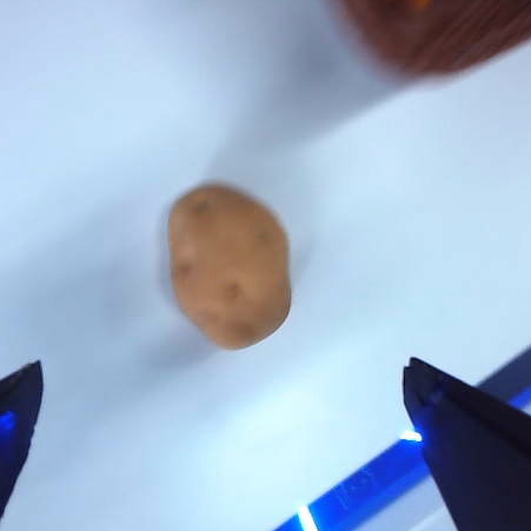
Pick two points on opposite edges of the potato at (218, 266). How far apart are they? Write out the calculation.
True span: about 6.1 cm
Endpoints: (168, 269), (288, 263)
Span in pixels = sqrt((288 - 168)^2 + (269 - 263)^2) = 120 px
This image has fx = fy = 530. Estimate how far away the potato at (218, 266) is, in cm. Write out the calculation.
Distance = focal length * true span / span in pixels = 530 * 6.1 / 120 = 26.9 cm
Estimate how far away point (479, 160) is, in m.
0.33
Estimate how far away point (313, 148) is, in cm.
33.3
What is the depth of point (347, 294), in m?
0.32
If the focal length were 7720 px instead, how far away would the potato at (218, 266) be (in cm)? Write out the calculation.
Distance = focal length * true span / span in pixels = 7720 * 6.1 / 120 = 392.4 cm
